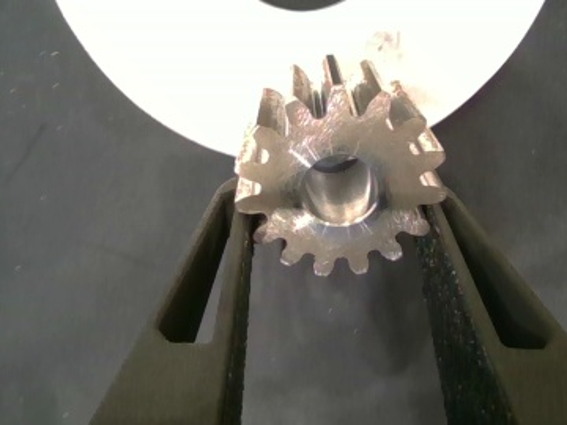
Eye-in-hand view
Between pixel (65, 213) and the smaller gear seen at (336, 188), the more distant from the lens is pixel (65, 213).
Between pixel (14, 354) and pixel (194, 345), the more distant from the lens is pixel (14, 354).
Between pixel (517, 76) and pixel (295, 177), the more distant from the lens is pixel (517, 76).
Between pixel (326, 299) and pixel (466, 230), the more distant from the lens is pixel (326, 299).
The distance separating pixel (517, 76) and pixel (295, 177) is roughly 0.090 meters.
